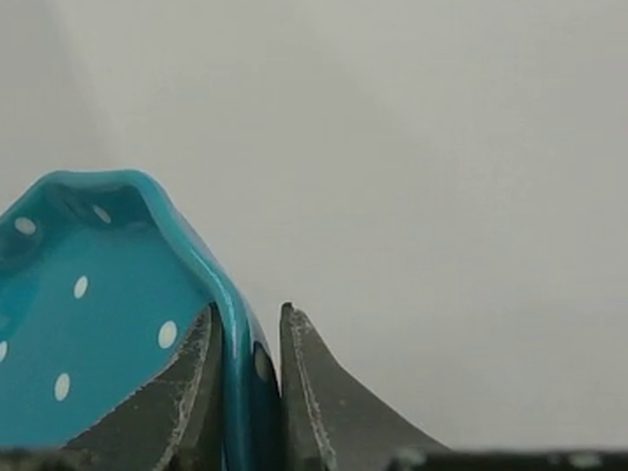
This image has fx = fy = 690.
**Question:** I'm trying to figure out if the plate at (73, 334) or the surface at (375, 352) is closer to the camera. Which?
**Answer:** the plate at (73, 334)

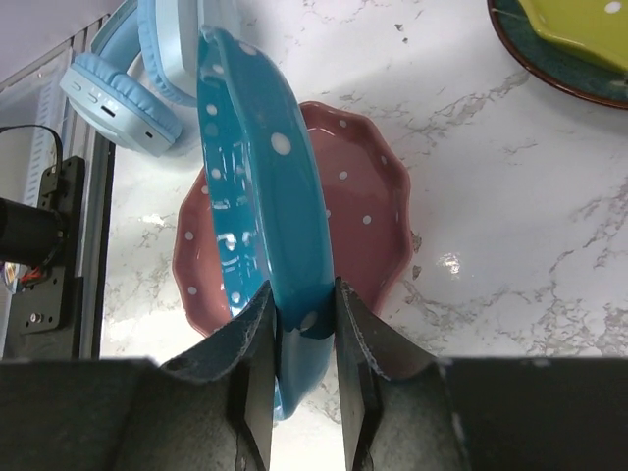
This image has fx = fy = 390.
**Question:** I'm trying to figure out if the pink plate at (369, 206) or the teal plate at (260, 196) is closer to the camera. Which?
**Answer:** the teal plate

